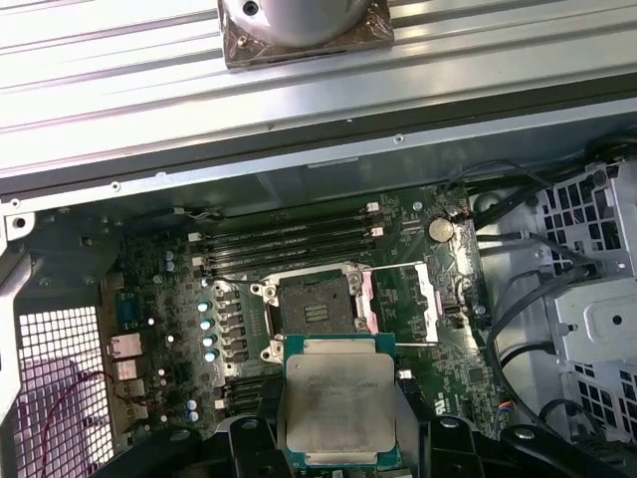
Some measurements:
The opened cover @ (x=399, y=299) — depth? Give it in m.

0.329 meters.

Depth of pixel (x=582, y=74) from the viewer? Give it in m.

0.351 meters.

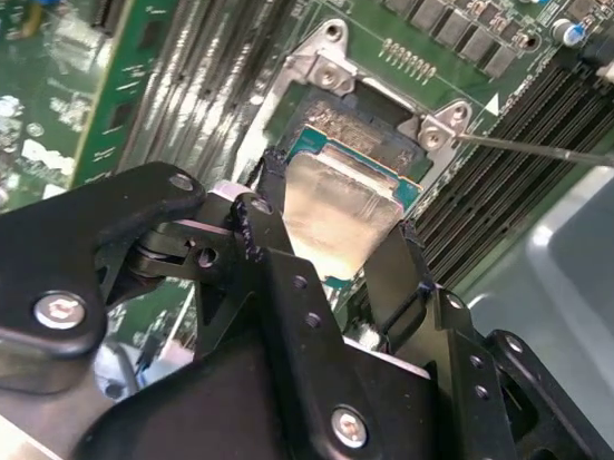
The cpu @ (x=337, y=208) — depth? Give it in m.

0.144 meters.

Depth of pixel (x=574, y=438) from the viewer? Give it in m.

0.089 meters.

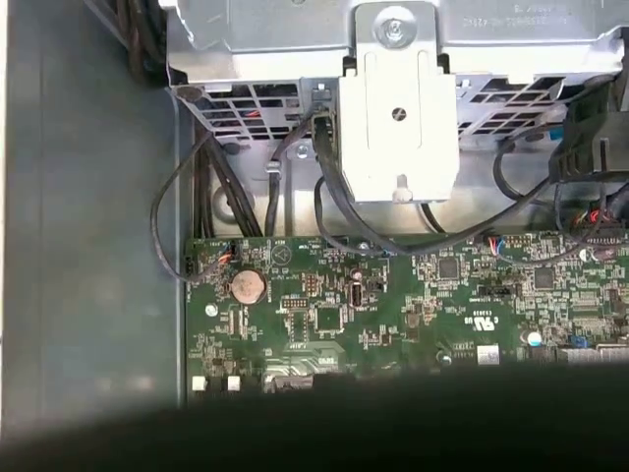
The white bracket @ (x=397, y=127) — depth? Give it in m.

0.160 meters.

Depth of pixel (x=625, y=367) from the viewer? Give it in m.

0.229 meters.

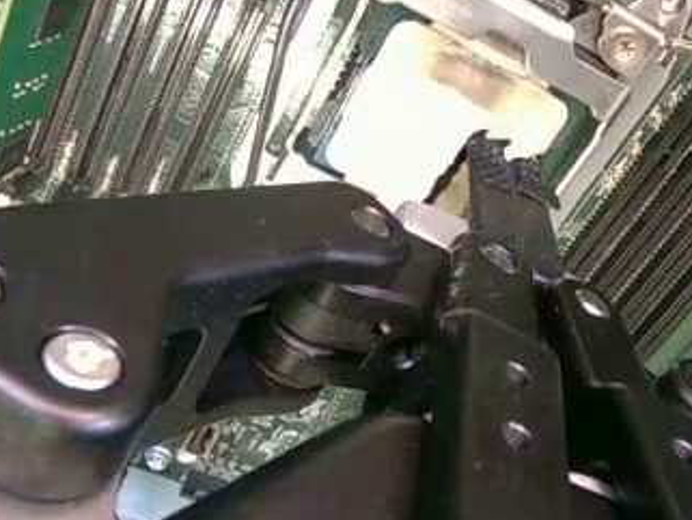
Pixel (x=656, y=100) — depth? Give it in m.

0.183 meters.

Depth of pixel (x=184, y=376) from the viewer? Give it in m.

0.096 meters.

